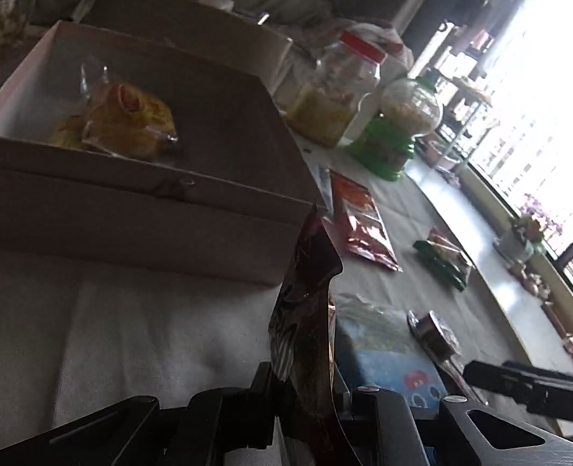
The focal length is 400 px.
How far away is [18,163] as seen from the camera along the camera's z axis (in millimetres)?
148

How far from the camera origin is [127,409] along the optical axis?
84mm

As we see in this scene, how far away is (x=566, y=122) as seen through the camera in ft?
7.919

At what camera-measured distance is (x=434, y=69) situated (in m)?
3.432

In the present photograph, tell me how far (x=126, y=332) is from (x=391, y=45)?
5.713 feet

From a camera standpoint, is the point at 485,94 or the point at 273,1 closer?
the point at 273,1

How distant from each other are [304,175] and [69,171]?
14.4 centimetres

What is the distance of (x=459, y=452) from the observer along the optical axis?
0.070m

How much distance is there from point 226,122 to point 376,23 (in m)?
1.716

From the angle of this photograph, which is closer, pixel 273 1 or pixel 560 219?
pixel 273 1

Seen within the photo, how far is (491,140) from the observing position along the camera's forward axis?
305.0cm

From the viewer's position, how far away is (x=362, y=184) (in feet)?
1.551

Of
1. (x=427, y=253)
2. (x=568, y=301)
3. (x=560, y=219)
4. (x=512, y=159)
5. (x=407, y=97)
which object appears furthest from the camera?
(x=512, y=159)

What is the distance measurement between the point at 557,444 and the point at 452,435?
1.00 inches

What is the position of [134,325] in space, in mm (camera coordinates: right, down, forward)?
(-75, 44, 184)

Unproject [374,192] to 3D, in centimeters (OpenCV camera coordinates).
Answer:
(10.5, -5.0, 47.3)

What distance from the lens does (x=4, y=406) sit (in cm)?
11.8

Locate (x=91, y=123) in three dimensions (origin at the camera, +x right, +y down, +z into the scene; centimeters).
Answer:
(-11.9, -7.0, 22.0)

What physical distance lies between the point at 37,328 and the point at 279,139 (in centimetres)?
21.0

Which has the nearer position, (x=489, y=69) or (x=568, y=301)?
(x=568, y=301)

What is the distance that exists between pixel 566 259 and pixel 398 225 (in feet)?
8.887

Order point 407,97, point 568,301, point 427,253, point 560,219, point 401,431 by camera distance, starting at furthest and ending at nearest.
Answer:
1. point 560,219
2. point 568,301
3. point 407,97
4. point 427,253
5. point 401,431

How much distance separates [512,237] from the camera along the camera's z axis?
245.3cm
